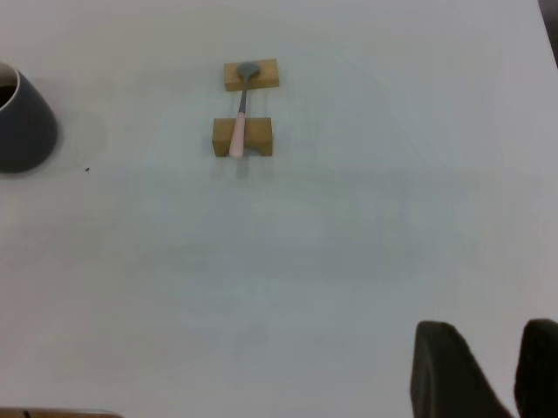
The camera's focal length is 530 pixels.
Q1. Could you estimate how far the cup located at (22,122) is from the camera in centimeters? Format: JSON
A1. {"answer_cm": 49.7}

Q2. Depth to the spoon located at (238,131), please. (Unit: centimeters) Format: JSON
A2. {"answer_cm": 54.1}

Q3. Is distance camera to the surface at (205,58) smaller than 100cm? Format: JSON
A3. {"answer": true}

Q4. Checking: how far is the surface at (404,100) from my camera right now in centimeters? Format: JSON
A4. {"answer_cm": 57.8}

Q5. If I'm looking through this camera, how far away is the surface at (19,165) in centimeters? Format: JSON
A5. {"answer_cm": 52.7}

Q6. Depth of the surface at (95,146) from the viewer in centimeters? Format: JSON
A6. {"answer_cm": 55.3}

